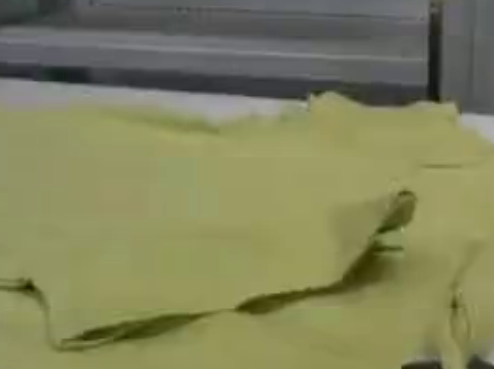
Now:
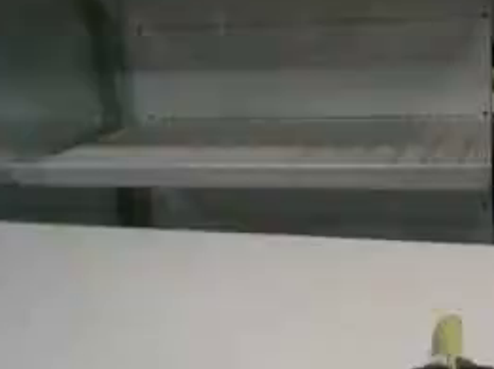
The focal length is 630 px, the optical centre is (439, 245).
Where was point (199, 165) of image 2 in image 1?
[136, 48]
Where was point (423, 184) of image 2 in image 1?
[363, 77]
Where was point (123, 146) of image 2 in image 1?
[58, 28]
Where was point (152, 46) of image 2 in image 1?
out of view
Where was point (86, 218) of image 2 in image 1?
hidden
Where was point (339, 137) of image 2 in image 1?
[285, 29]
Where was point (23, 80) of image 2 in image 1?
out of view
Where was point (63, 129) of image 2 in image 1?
out of view
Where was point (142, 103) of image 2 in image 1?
out of view
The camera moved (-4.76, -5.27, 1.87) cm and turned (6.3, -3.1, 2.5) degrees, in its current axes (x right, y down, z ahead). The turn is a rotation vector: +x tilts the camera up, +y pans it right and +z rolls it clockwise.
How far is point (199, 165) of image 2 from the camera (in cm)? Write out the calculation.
Match in image 1: (136, 48)
Lens distortion: small
With the camera's turn undone = (136, 48) rotated by (-6.3, 3.1, -2.5) degrees = (178, 137)
Parallax in y = 137 − 165 = -28 px
Pixels from centre = 137 − 245 = -108 px
Depth = (focal length × move down − pixels from centre × move ahead) ÷ parallax = (630 × (-5.27) − (-108) × 1.87) ÷ (-28) = (-3320.1 − (-201.96)) ÷ (-28) = -3118.14 ÷ (-28) = 111.4 cm
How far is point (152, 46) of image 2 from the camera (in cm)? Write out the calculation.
Match in image 1: out of view, so can't triangulate
Depth by eye ≈ 141.1 cm
